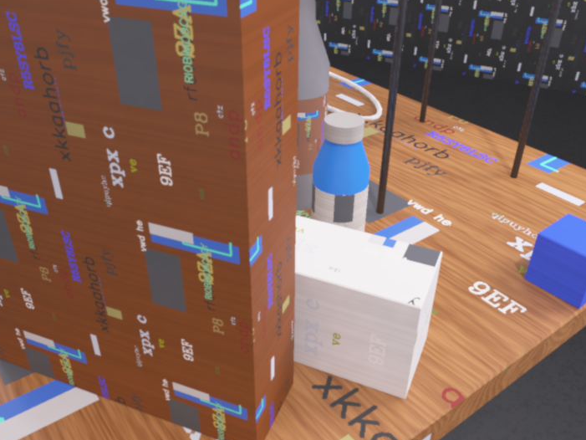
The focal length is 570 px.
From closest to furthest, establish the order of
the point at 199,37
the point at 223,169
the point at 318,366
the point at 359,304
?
the point at 199,37
the point at 223,169
the point at 359,304
the point at 318,366

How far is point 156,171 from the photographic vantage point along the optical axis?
9.84 inches

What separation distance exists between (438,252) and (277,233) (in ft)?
0.45

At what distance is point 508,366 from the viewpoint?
0.40 metres

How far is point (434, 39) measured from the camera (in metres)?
0.69

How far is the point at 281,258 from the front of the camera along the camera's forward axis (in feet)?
0.98

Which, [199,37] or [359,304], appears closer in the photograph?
[199,37]

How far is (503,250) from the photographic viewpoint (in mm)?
508

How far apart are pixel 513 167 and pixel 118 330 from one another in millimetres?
463

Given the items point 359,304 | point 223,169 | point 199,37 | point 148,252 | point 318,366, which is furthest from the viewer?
point 318,366

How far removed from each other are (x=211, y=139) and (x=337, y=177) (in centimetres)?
20.8

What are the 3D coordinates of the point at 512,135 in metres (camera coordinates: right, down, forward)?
(0.995, -0.386, 2.575)

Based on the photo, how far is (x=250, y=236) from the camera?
0.822 ft

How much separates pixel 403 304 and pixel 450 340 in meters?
0.11

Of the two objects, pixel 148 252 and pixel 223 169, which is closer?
pixel 223 169

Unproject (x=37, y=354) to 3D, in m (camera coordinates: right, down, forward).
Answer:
(-0.167, 0.087, 0.371)

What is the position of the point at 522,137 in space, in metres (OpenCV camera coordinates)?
(0.241, -0.086, 0.595)

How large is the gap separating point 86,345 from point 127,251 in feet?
0.30

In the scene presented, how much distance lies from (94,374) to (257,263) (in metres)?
0.16

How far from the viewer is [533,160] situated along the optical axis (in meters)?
0.66

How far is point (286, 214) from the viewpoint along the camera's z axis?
290 millimetres

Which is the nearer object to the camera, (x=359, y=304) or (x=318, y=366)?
(x=359, y=304)

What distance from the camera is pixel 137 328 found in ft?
1.03
